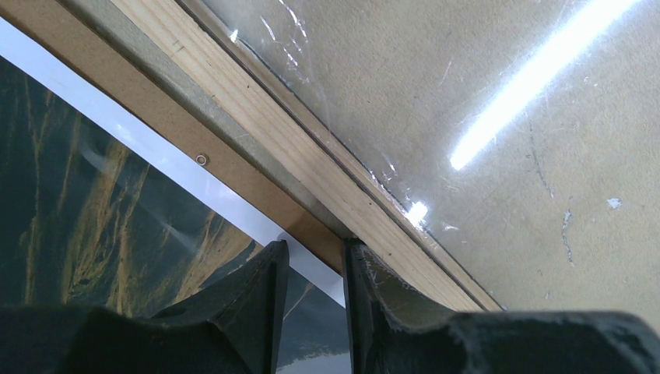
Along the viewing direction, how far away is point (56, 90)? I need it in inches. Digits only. 4.9
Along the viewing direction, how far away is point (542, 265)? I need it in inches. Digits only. 6.3
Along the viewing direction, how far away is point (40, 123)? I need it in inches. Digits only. 5.1
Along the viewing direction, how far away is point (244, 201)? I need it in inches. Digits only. 5.6
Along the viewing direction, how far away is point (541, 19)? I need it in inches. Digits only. 4.9
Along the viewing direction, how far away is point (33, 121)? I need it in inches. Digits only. 5.1
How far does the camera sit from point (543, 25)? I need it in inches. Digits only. 5.0
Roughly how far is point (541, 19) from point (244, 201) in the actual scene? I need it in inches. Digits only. 5.4
